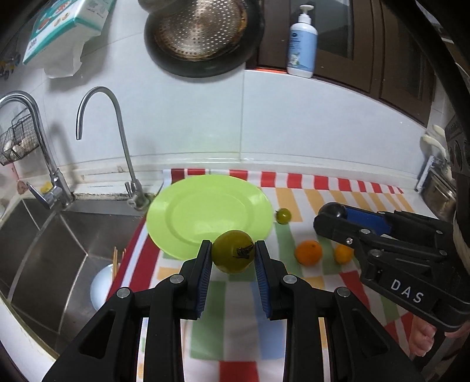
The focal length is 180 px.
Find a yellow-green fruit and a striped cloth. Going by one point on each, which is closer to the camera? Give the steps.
Yellow-green fruit: pixel (232, 252), depth ≈ 11.0 cm
Striped cloth: pixel (232, 344), depth ≈ 15.7 cm
Compare the depths: 11.0 < 15.7
Closer: yellow-green fruit
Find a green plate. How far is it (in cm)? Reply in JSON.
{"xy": [201, 207], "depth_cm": 33.5}
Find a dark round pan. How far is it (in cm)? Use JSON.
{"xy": [231, 58], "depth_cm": 25.1}
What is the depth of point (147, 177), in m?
0.413
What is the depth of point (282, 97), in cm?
32.1
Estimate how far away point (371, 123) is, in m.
0.337
